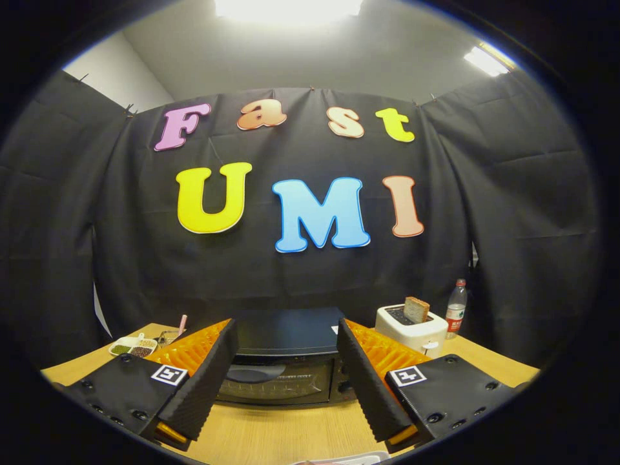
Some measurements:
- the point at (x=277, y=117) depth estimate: 32.5 inches
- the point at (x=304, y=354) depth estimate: 10.0 inches
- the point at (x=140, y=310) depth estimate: 24.1 inches
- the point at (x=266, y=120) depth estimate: 32.2 inches
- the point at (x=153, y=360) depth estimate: 2.3 inches
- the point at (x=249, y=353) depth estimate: 9.7 inches
